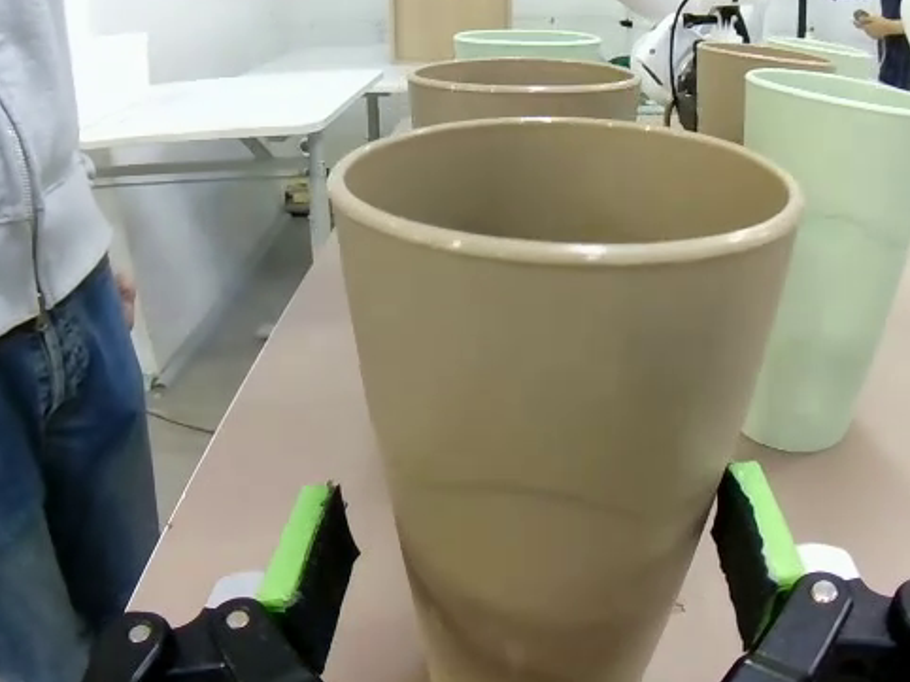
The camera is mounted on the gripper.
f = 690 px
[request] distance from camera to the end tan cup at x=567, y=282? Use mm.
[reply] 84 mm
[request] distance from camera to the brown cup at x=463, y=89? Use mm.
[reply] 212 mm
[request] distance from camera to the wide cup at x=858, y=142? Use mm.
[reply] 209 mm
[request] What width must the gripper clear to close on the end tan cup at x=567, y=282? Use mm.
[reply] 66 mm
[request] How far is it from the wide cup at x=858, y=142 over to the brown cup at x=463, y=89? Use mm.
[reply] 138 mm
